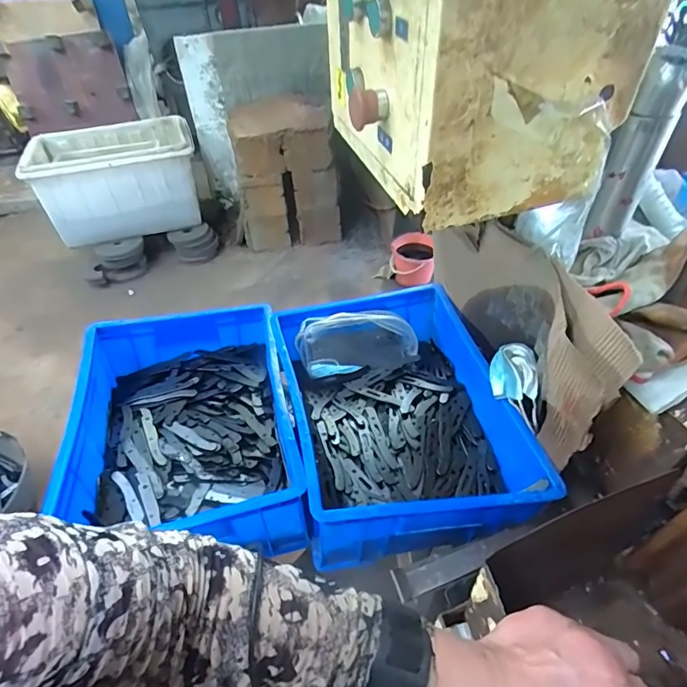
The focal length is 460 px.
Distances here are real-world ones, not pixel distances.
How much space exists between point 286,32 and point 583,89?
2.008 m

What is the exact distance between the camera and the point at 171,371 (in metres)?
0.806

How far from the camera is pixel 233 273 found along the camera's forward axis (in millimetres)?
2245

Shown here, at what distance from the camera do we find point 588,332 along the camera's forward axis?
0.480 m

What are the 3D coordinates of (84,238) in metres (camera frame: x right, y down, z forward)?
(-1.139, -0.461, 2.040)

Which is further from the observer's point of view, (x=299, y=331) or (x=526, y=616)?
(x=299, y=331)

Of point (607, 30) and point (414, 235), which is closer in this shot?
point (607, 30)

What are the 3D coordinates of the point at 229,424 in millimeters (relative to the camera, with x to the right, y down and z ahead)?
(-180, 129, 726)

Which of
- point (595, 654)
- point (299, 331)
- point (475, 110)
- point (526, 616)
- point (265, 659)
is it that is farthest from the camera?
point (299, 331)

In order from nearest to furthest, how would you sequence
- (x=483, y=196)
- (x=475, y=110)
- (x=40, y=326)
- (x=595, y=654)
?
(x=595, y=654), (x=475, y=110), (x=483, y=196), (x=40, y=326)

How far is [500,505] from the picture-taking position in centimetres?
52.9

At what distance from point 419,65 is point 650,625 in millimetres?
659

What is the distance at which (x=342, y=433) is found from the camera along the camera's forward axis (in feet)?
2.319

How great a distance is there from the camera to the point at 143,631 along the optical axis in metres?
0.238

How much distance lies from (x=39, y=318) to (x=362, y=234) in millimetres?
1527

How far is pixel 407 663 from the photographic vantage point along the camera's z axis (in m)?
0.286

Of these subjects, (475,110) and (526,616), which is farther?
(475,110)

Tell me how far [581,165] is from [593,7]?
13.6 cm

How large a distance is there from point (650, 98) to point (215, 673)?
637mm

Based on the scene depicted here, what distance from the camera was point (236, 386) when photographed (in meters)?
0.783

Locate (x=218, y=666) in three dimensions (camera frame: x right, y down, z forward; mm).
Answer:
(-74, 193, 269)

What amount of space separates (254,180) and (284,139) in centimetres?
24.5

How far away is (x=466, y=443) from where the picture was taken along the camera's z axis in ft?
2.258
